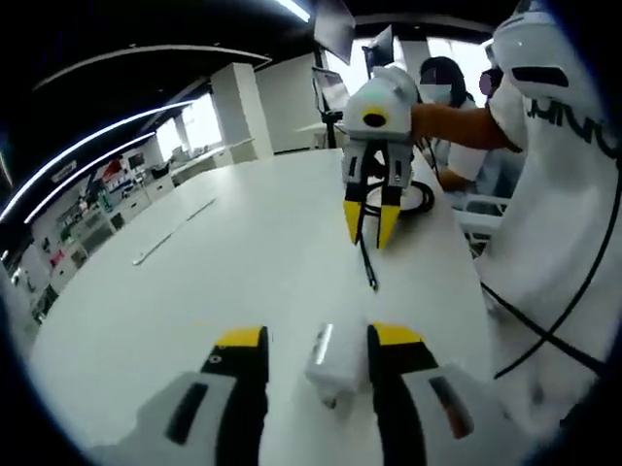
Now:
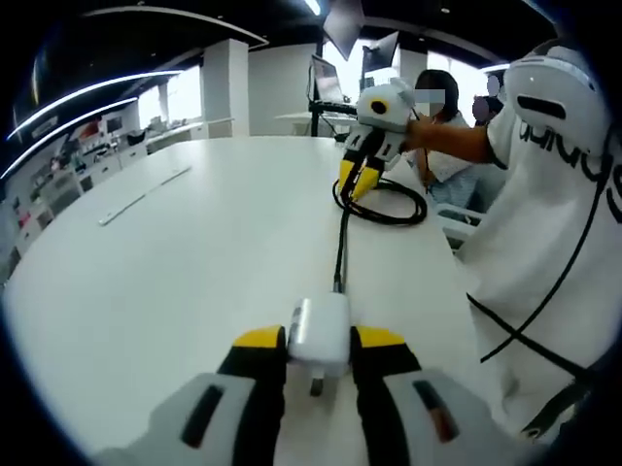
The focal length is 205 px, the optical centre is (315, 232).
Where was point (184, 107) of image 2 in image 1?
[203, 134]
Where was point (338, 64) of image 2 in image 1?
[341, 70]
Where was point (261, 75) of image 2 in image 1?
[272, 92]
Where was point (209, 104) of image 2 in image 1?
[227, 127]
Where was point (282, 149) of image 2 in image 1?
[300, 165]
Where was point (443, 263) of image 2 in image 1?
[459, 260]
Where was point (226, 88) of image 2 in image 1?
[241, 111]
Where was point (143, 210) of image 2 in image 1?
[174, 240]
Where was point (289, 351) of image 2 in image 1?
on the gripper
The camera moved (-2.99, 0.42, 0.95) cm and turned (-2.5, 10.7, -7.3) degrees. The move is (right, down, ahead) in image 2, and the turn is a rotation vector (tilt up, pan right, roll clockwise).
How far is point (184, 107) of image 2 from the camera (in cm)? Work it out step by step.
In image 1: (203, 134)
Lens distortion: too large to triangulate
Depth by eye ~ 424.3 cm
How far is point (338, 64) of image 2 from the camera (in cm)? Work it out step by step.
In image 1: (341, 70)
Lens distortion: too large to triangulate
Depth by eye ~ 350.9 cm
